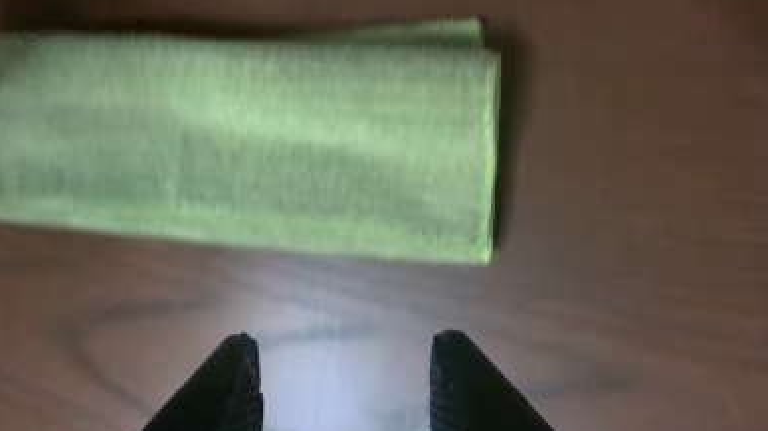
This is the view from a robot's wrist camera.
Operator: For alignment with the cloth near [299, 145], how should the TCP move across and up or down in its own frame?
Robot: 0.019 m to the left / 0.058 m down
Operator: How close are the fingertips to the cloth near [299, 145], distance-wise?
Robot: 0.219 m
